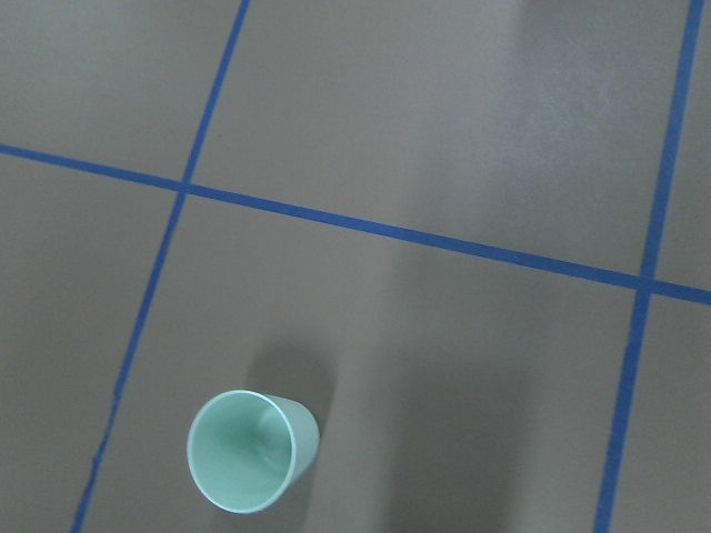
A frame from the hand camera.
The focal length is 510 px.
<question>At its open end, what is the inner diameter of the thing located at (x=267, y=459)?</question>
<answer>7.2 cm</answer>
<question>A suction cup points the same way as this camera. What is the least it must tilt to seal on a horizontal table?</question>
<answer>18 deg</answer>
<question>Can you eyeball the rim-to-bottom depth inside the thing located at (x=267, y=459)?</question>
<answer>8.2 cm</answer>
